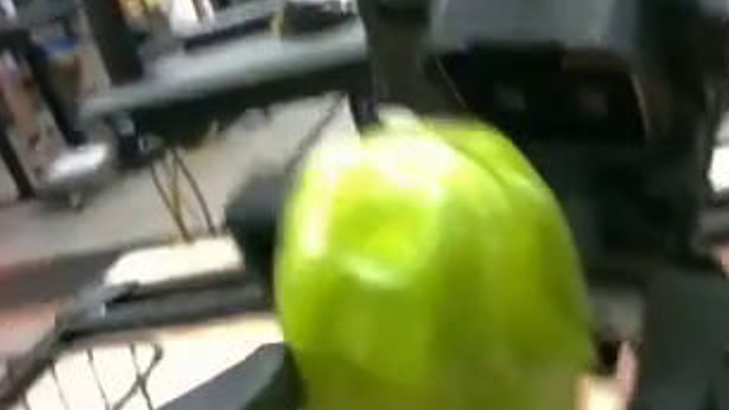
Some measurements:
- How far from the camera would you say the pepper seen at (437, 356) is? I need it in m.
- 0.099 metres
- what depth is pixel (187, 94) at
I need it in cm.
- 102.2 centimetres
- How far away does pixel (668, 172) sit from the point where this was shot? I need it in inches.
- 7.0 inches
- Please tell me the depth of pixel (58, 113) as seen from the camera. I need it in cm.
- 434.1 centimetres
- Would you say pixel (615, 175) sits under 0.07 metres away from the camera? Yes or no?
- no
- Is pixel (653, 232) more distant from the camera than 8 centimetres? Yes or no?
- yes
